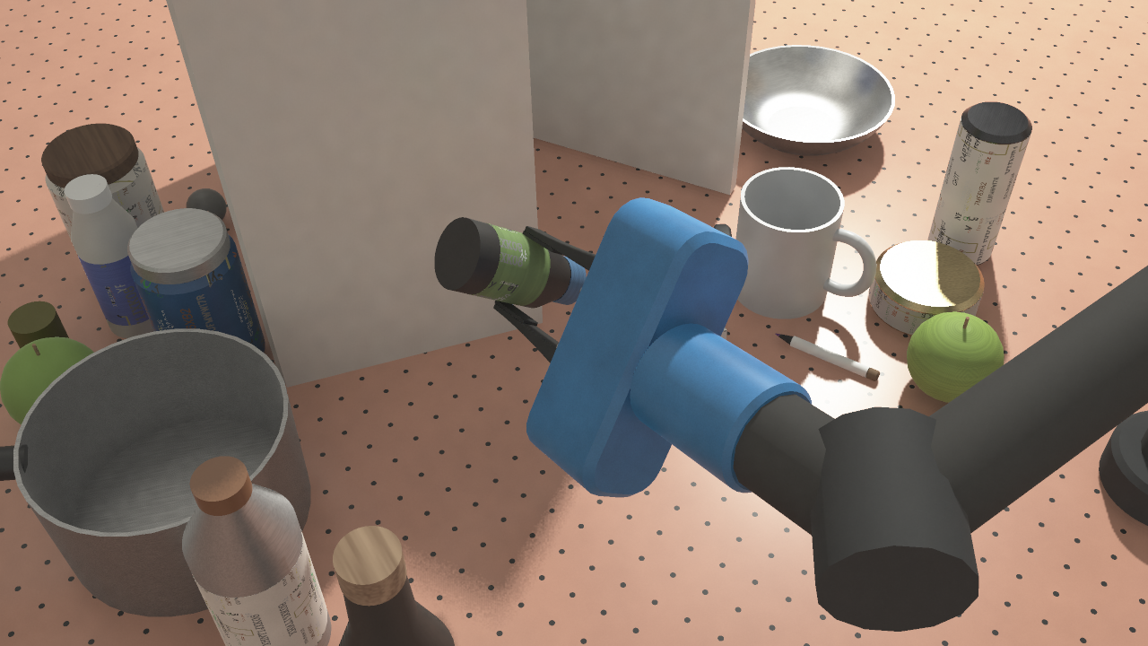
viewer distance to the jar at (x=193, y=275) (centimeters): 79.1
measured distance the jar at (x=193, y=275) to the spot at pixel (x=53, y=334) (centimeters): 15.2
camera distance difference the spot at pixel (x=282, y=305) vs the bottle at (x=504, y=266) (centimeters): 15.0
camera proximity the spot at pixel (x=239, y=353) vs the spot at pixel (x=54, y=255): spot at pixel (x=239, y=353)
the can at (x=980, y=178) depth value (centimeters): 88.4
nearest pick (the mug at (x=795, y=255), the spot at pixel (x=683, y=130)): mug at (x=795, y=255)
